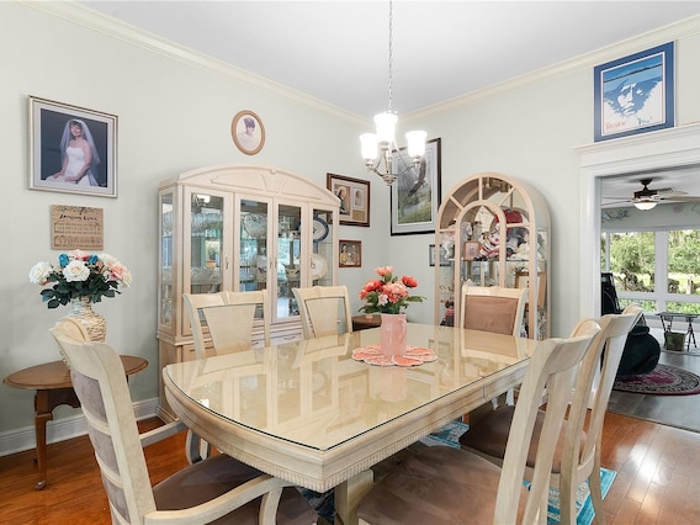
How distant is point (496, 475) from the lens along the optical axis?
1.31m

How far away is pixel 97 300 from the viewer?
7.84 ft

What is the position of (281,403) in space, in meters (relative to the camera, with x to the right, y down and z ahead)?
(-0.21, 0.44, 1.24)

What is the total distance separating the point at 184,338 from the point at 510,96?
342cm

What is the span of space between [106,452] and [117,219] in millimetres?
2297

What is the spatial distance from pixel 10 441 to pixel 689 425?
4.49m

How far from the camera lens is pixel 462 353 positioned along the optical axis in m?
1.86

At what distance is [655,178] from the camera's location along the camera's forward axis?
516 cm

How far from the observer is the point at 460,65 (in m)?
3.28

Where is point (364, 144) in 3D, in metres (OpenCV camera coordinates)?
(0.08, -0.68, 2.30)

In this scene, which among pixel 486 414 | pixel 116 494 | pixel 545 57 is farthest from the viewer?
pixel 545 57

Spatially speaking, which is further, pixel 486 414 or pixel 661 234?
pixel 661 234

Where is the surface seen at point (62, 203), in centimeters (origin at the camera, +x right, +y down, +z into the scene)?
(-185, -38, 265)

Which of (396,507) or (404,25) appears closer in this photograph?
(396,507)

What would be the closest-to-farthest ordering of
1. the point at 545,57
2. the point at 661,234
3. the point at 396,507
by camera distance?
1. the point at 396,507
2. the point at 545,57
3. the point at 661,234

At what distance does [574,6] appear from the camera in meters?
2.49

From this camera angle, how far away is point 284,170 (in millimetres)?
3360

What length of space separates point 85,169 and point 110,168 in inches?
5.6

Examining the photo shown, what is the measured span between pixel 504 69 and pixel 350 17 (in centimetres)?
150

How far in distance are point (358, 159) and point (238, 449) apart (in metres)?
3.85

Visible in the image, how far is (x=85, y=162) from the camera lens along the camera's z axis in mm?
2721

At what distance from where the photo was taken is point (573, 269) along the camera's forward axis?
322 cm

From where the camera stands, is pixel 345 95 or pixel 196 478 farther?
pixel 345 95
